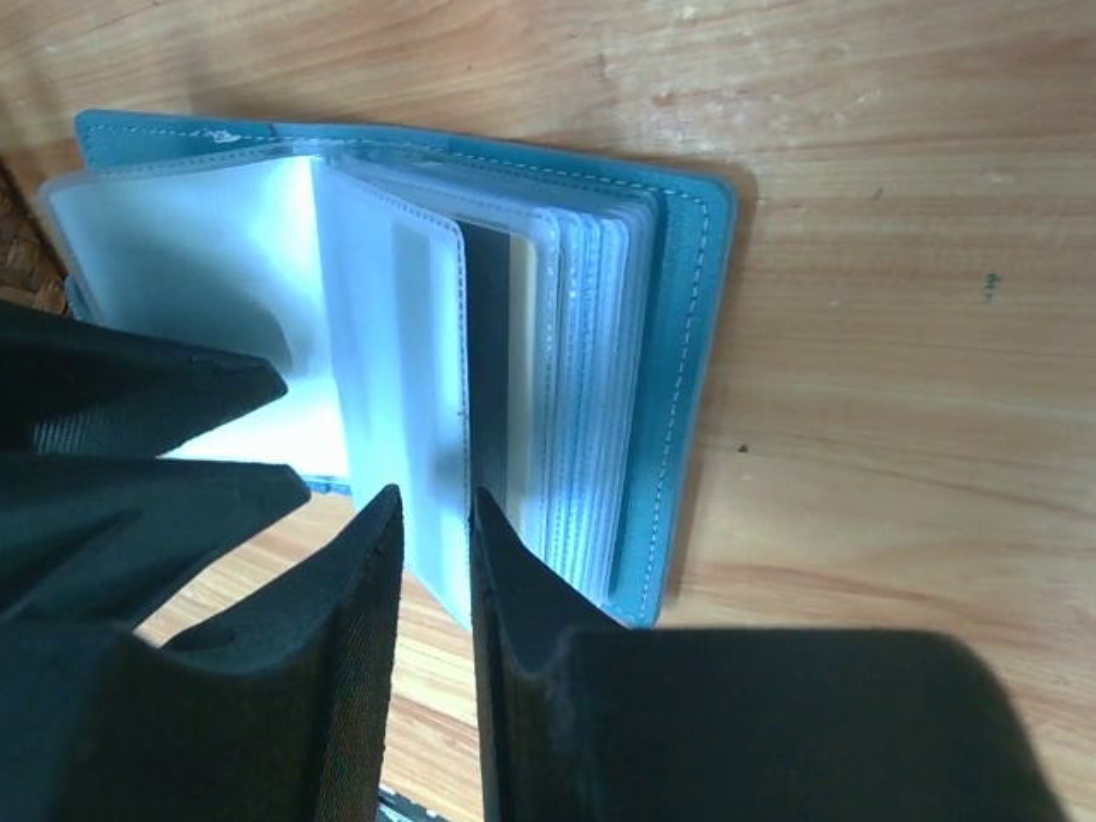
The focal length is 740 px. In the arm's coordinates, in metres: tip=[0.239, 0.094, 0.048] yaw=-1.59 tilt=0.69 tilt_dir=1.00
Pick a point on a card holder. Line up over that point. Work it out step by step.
Card holder: at (574, 240)
Where the gripper would land: (448, 492)
Offset right in the picture ≈ 0.021 m
Offset up in the picture ≈ 0.055 m
Picture right, in the arm's axes = (cos(yaw), sin(yaw)) = (cos(-1.59), sin(-1.59)) = (-0.019, -1.000)
Picture up, in the arm's axes = (-sin(yaw), cos(yaw)) = (1.000, -0.019)
Move = offset right · picture right + offset up · picture up = 0.021 · (-0.019, -1.000) + 0.055 · (1.000, -0.019) = (0.055, -0.022) m
Goal = tip + move = (0.239, 0.094) + (0.055, -0.022) = (0.294, 0.072) m
Length of the move = √(0.055² + (-0.022)²) = 0.059 m
Lined up before moving (within 0.02 m)? 0.059 ≥ 0.02, so no
